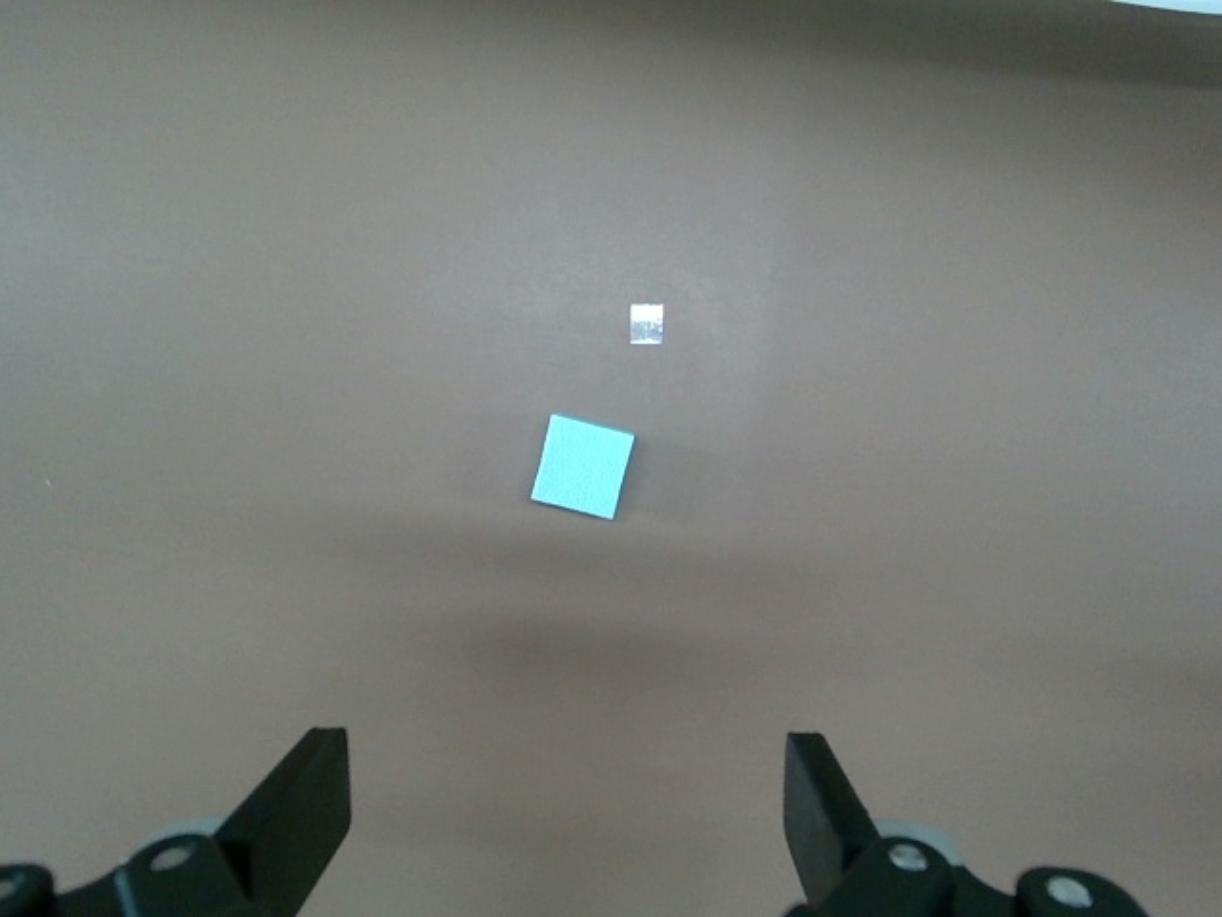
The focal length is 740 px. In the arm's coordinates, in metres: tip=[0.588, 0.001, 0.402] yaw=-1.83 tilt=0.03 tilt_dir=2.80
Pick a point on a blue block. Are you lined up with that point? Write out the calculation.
Blue block: pixel (583, 463)
Where the gripper would land: (603, 497)
Error right in the picture ≈ -0.014 m
Error up in the picture ≈ 0.024 m
Picture right, in the arm's axes = (cos(yaw), sin(yaw)) = (cos(-1.83), sin(-1.83)) = (-0.256, -0.967)
Picture up, in the arm's axes = (-sin(yaw), cos(yaw)) = (0.967, -0.256)
Move = error right × picture right + error up × picture up = -0.014 × (-0.256, -0.967) + 0.024 × (0.967, -0.256) = (0.027, 0.007) m
New position = tip + move = (0.588, 0.001) + (0.027, 0.007) = (0.615, 0.008) m
Distance to move = √(0.027² + 0.007²) = 0.028 m
Lined up (within 0.02 m)? 0.028 ≥ 0.02, so no
